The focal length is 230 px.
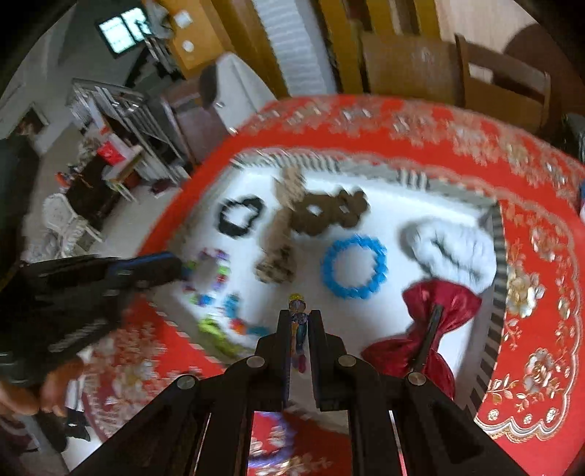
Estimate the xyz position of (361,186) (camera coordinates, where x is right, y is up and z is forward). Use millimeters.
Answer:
(74, 82, 237)

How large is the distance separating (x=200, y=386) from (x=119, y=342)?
28.9 cm

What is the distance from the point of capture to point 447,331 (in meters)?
0.136

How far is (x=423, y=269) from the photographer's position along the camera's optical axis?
7.01 inches

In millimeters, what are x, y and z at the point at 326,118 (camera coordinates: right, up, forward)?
(59, 262, 358)

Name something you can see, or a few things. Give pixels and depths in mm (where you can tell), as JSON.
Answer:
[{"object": "blue-and-green bead strand", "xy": [234, 326]}, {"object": "red satin bow", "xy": [424, 330], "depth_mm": 141}, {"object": "blue bead bracelet", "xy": [353, 266]}]

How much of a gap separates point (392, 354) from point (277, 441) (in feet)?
0.384

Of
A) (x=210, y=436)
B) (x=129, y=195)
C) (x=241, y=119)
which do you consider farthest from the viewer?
(x=129, y=195)

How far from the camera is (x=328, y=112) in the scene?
0.374 metres

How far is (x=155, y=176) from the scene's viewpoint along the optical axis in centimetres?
216.3

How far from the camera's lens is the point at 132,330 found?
0.241 meters

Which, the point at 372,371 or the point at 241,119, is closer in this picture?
the point at 372,371

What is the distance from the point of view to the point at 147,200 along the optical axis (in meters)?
2.051

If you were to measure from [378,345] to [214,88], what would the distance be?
90.7cm

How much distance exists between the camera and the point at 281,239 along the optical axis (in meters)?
0.188

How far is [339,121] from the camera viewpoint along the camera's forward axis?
0.343 meters

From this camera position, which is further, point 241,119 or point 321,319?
point 241,119

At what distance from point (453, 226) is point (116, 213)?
3324 millimetres
